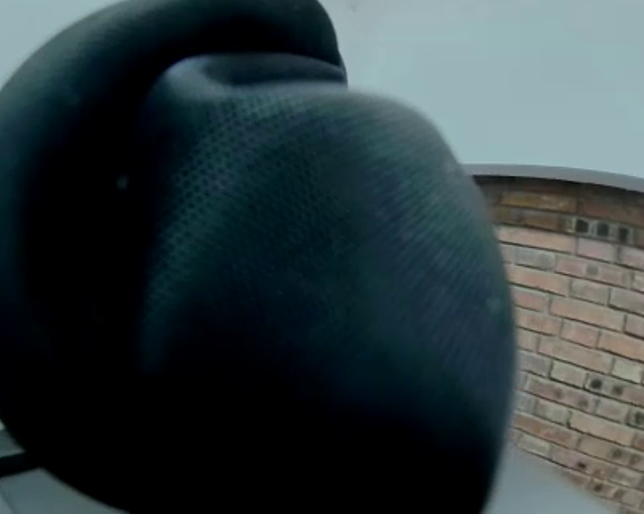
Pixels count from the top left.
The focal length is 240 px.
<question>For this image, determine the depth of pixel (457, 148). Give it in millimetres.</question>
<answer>655 mm</answer>
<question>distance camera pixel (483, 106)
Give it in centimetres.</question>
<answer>60 cm</answer>
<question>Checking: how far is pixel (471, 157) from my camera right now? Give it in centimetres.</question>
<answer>63 cm</answer>
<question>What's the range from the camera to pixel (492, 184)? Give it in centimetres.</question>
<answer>71 cm</answer>
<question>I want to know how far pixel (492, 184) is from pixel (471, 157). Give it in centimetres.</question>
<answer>16 cm</answer>
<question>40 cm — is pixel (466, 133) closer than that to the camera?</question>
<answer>no</answer>
